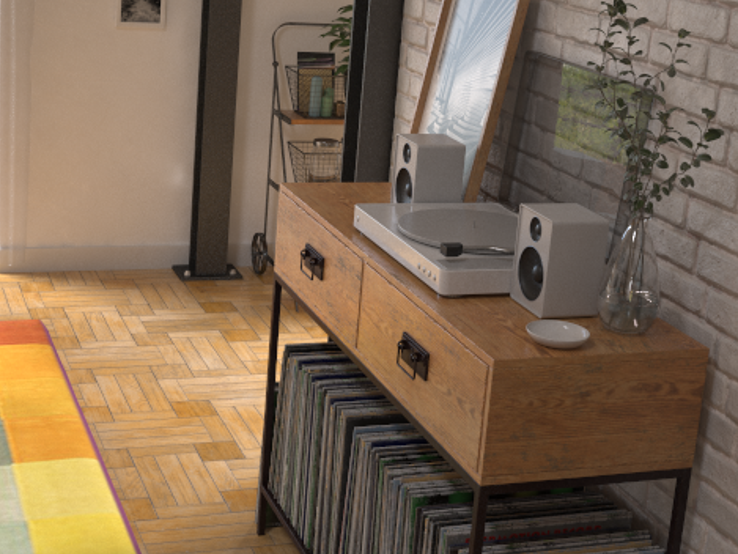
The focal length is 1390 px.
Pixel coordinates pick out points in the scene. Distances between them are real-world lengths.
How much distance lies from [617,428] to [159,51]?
3.68m

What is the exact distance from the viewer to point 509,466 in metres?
2.43

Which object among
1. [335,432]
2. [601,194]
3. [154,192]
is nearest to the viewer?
[601,194]

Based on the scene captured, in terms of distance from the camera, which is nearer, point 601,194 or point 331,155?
point 601,194

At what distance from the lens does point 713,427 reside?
2.56m

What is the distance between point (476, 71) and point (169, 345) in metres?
2.18

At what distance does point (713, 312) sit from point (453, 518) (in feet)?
2.05

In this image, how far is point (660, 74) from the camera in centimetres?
268

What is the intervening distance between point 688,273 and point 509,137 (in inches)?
27.3

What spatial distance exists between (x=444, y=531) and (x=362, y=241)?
2.28 feet

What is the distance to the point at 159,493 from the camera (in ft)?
12.9

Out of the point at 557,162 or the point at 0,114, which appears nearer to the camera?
the point at 557,162

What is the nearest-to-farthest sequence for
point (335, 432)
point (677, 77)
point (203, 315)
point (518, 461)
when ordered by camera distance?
1. point (518, 461)
2. point (677, 77)
3. point (335, 432)
4. point (203, 315)

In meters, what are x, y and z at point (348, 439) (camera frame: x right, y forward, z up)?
(-0.05, 3.11, -0.36)

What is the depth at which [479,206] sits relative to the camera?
3164 millimetres

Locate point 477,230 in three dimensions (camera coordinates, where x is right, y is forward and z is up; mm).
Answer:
(226, 2902, 97)

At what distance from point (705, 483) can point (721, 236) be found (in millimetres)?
459

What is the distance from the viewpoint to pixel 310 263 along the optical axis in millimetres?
3186

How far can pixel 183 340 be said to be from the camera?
5141mm

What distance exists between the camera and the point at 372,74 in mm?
3929

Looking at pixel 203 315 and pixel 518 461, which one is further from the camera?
pixel 203 315

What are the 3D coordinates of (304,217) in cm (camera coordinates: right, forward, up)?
(-15, 330, 14)

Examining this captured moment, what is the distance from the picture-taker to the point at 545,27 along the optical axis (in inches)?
122
